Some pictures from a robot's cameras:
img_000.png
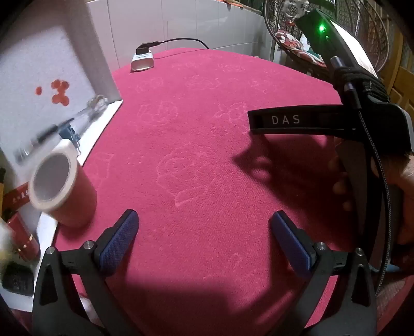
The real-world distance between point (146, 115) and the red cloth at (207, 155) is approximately 9.8 cm.
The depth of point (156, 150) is 14.2 cm.
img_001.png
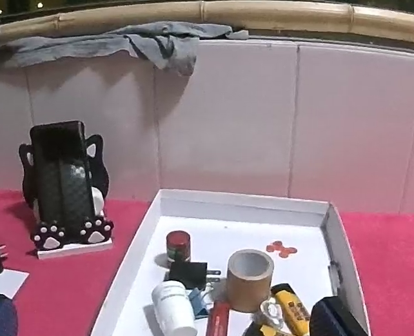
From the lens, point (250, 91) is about 53.7 cm away.
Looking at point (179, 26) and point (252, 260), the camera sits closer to point (252, 260).
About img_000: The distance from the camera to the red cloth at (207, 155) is 13.8 cm.
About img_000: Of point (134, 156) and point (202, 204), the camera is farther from point (134, 156).
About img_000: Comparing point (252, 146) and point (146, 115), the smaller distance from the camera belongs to point (252, 146).
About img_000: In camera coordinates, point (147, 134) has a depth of 15.5 cm.
